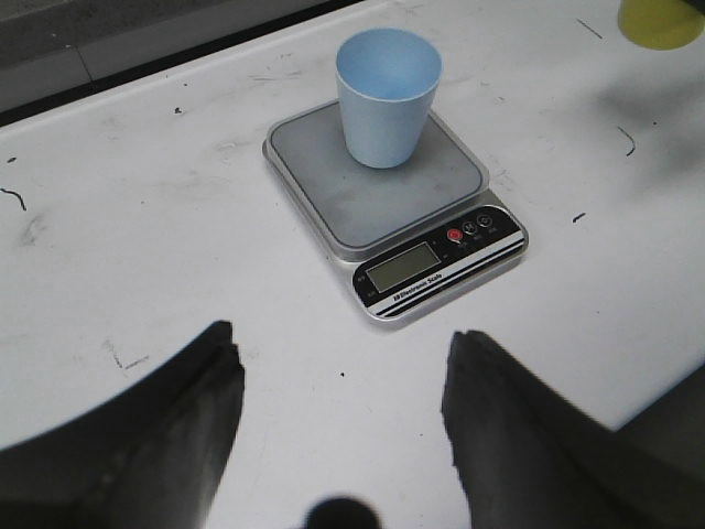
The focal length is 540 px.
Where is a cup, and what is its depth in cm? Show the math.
Location: (388, 66)
Opposite edges: (388, 28), (388, 166)
Span in pixels = 166 − 28 = 138 px
Real span ≈ 10.1 cm
Distance from the camera = focal length × real span ÷ span in pixels = 540 × 10.1 ÷ 138 = 39.5 cm
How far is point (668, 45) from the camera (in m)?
0.42
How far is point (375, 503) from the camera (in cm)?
33.2
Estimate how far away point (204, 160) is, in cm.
48.0
